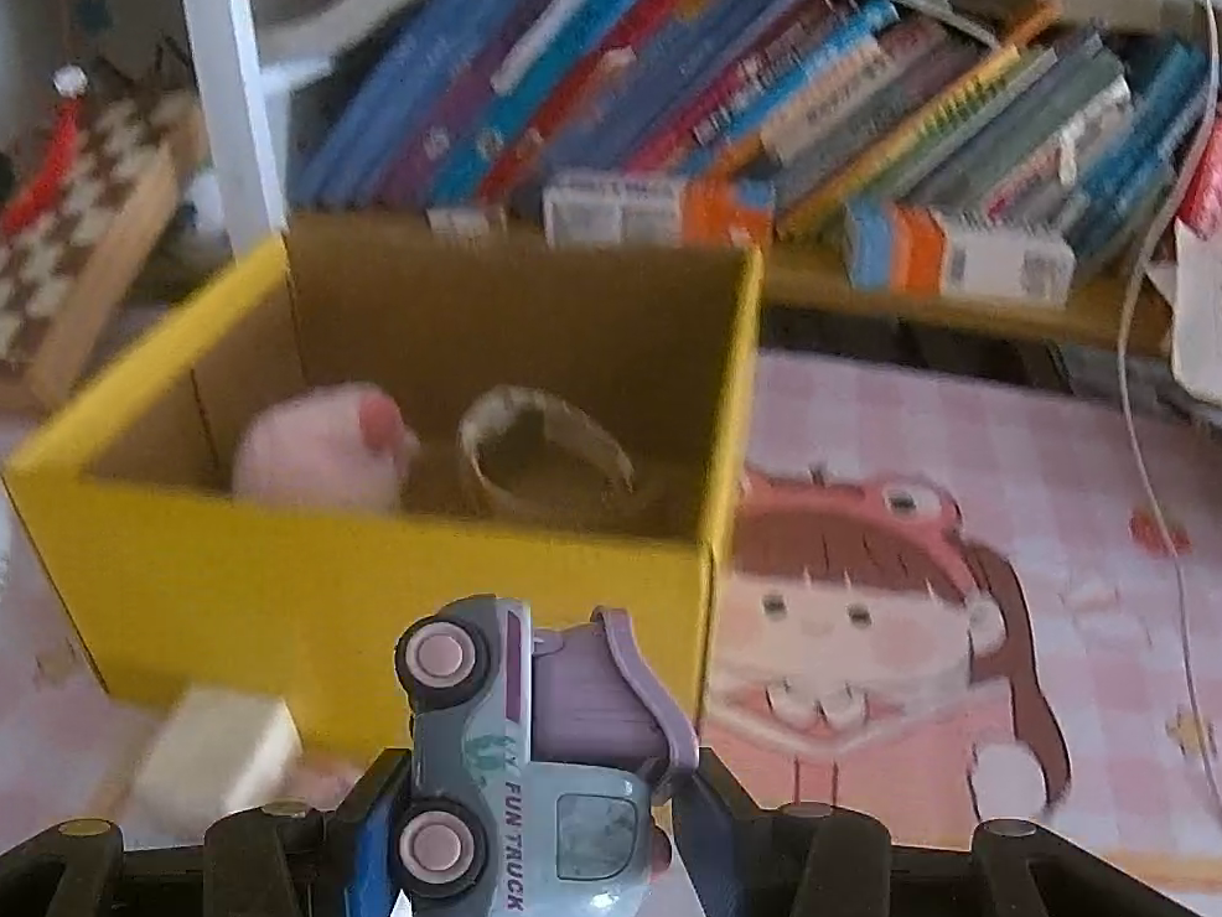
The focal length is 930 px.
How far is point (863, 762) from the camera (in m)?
0.313
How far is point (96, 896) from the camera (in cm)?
7.2
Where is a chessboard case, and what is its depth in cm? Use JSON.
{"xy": [78, 259], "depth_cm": 53.3}
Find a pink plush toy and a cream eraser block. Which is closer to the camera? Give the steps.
Pink plush toy: at (326, 451), depth ≈ 35.4 cm
Cream eraser block: at (215, 755), depth ≈ 29.5 cm
Comparison: 29.5 < 35.4
Closer: cream eraser block
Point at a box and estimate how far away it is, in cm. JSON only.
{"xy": [376, 581], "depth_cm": 25.7}
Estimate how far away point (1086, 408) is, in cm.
48.7
